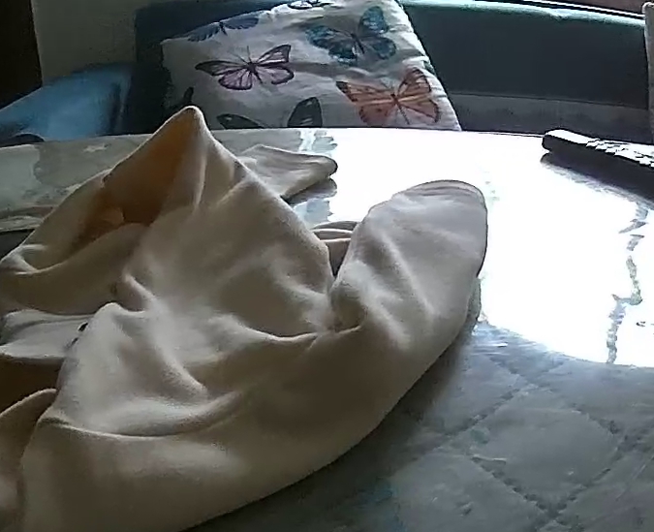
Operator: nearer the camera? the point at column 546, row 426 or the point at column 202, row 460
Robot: The point at column 202, row 460
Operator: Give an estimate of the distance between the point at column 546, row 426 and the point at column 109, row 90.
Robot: 1635 mm
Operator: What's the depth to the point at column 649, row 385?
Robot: 291 mm
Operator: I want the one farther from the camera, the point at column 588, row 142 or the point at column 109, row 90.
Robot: The point at column 109, row 90
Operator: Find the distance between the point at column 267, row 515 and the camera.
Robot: 223 mm
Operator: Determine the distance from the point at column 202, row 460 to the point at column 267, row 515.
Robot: 28 mm
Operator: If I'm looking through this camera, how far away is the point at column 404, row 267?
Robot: 308 mm
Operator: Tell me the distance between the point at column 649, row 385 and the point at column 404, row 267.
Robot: 120 mm
